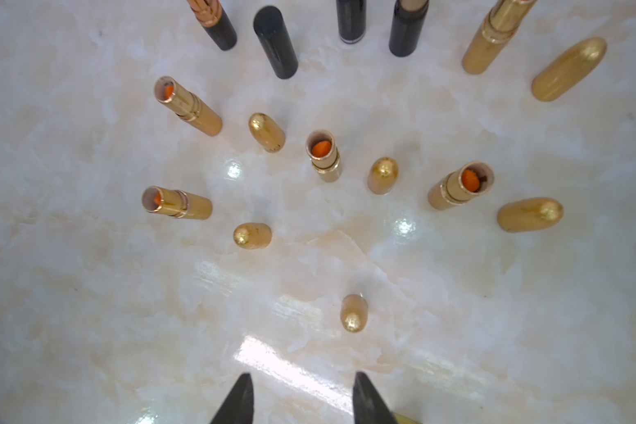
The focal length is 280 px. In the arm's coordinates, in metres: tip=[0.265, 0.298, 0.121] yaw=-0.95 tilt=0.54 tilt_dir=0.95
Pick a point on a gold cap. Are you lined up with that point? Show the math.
Gold cap: at (354, 313)
Going straight down, the gripper lands at: (332, 317)
Offset right in the picture ~ 0.016 m
Offset up in the picture ~ 0.010 m
Picture right, in the arm's axes = (cos(yaw), sin(yaw)) = (cos(-0.95), sin(-0.95)) = (0.582, -0.813)
Picture up, in the arm's axes = (-sin(yaw), cos(yaw)) = (0.813, 0.582)
Move = offset right * picture right + offset up * picture up = 0.016 * (0.582, -0.813) + 0.010 * (0.813, 0.582) = (0.017, -0.007) m
Goal = tip + move = (0.265, 0.298) + (0.017, -0.007) = (0.282, 0.291) m
Distance to move = sqrt(0.017**2 + (-0.007)**2) = 0.018 m
Lined up (within 0.02 m)? 0.018 < 0.02, so yes
